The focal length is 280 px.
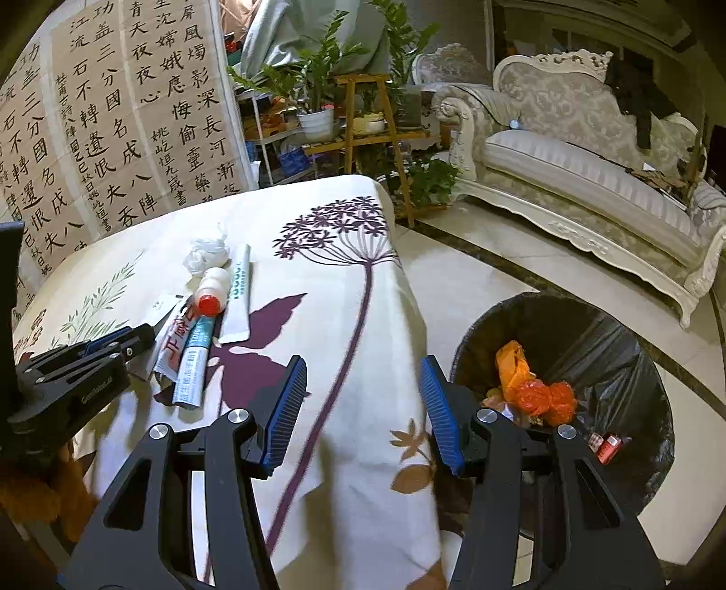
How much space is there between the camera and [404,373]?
0.494 feet

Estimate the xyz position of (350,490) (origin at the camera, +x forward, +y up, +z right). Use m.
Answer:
(0.106, -0.091, -0.006)

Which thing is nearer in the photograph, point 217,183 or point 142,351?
point 142,351

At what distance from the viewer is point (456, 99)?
3.761 feet

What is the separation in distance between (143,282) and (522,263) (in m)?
1.346

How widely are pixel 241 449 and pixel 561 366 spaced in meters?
0.364

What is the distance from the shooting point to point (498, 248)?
48.89 inches

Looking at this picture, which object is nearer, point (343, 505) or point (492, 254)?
point (343, 505)

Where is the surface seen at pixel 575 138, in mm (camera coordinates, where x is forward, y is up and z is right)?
(1171, 969, 1321)

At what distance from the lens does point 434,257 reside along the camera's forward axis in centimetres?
122.2

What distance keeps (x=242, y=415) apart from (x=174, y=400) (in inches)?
4.11

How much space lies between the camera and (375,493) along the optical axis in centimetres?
10.4

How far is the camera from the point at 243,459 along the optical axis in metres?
0.063

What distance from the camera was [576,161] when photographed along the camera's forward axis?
3.013 ft

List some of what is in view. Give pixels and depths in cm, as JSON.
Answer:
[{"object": "orange bag", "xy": [531, 386], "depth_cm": 26.4}, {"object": "black-lined trash bin", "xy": [603, 327], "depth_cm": 25.0}]

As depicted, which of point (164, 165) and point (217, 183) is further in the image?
point (217, 183)

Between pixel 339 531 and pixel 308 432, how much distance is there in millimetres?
55

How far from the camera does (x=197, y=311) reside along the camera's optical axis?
184 mm
